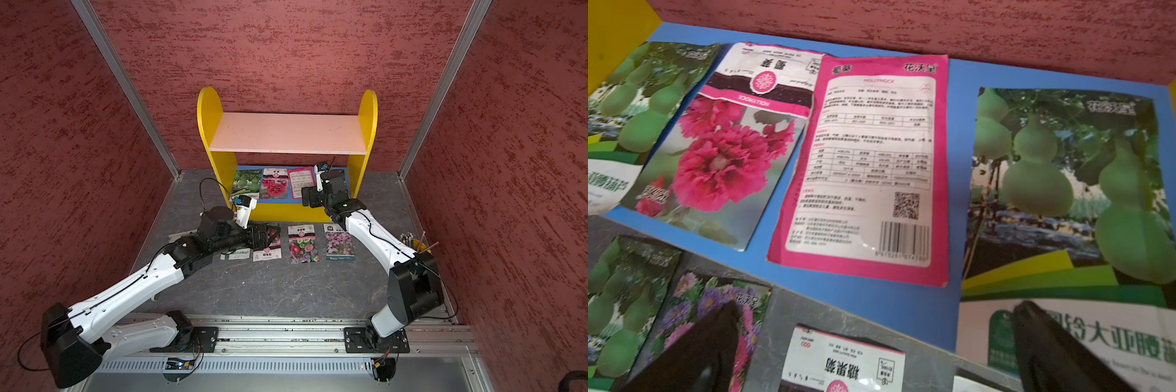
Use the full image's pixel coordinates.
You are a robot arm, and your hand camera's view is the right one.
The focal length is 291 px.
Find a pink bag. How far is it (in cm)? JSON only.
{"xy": [865, 169], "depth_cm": 20.5}
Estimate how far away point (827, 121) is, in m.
0.230
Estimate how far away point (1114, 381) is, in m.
0.066
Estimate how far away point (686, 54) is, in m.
0.296
